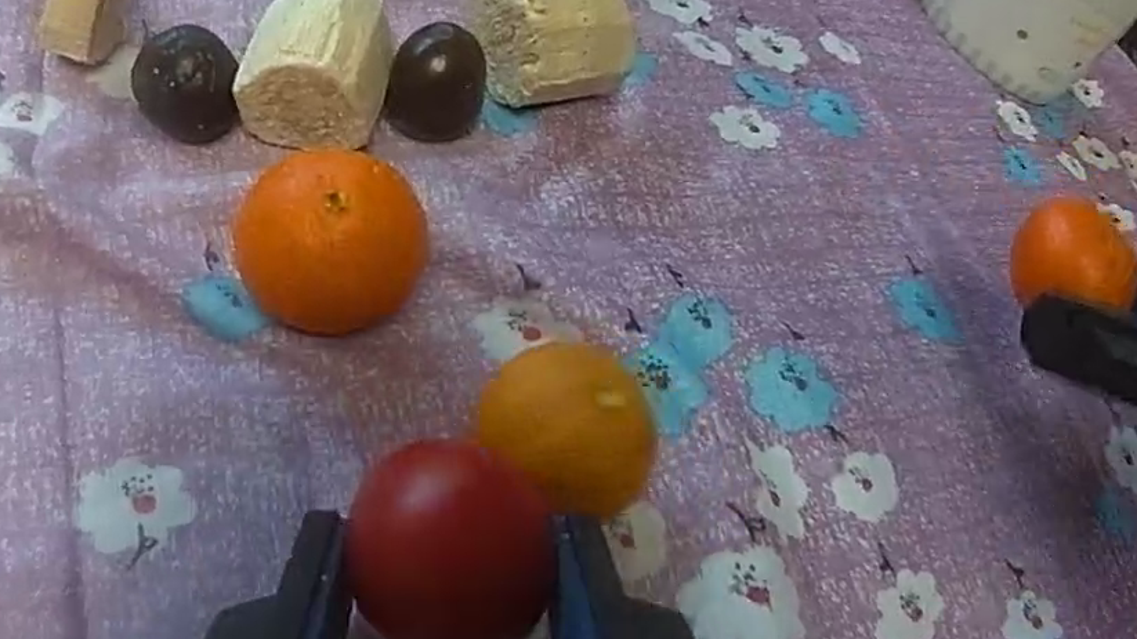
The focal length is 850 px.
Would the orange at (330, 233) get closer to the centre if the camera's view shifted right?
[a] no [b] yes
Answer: [a] no
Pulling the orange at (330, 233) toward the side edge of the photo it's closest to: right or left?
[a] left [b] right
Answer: [a] left
